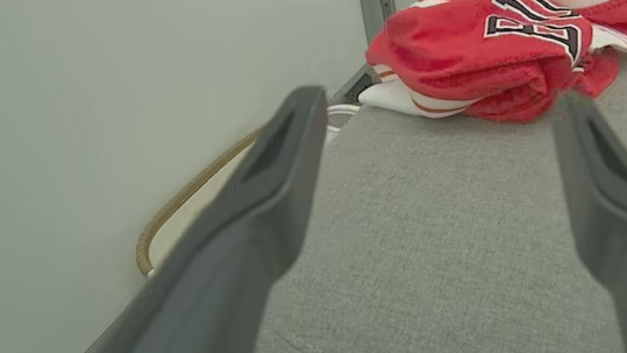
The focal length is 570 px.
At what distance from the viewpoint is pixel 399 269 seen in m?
0.293

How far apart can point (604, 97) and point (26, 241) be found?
1.634 ft

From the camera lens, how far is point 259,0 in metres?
0.750

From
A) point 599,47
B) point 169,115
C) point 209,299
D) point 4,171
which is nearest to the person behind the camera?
point 209,299

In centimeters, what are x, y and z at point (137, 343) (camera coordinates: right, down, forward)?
(-1.9, 1.8, 7.0)

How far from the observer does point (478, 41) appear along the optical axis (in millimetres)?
322

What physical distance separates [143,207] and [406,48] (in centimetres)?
40.4

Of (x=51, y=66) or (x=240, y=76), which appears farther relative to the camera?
(x=240, y=76)

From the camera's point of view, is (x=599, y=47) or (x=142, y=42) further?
(x=142, y=42)

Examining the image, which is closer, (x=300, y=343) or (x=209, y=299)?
(x=209, y=299)

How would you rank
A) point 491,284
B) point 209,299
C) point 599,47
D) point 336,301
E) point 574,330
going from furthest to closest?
point 599,47 > point 336,301 > point 491,284 > point 574,330 > point 209,299

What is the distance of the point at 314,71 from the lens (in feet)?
2.917

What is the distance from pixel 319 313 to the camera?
301mm

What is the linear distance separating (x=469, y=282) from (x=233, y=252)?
0.718ft

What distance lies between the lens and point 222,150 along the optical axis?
0.752 meters

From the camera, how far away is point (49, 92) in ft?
1.783

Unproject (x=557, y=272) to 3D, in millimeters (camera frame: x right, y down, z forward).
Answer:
(114, 46, 262)

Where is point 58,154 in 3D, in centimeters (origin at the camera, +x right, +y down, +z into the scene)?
(-22.8, -2.3, 56.7)

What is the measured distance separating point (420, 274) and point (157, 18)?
45.1 cm

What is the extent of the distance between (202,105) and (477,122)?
426 millimetres

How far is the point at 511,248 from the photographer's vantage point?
0.278 meters

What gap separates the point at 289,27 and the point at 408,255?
1.916 feet

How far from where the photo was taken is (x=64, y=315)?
2.011 feet
